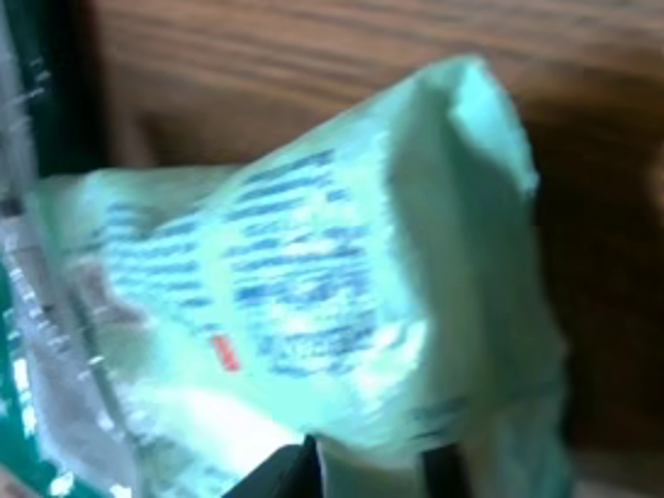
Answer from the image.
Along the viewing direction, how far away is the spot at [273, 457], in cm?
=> 9.2
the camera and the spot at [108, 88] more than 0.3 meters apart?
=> No.
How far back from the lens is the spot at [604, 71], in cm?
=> 8.5
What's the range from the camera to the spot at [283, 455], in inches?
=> 3.6
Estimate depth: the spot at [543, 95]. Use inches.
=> 3.7
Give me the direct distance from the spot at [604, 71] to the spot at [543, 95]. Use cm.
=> 1.0
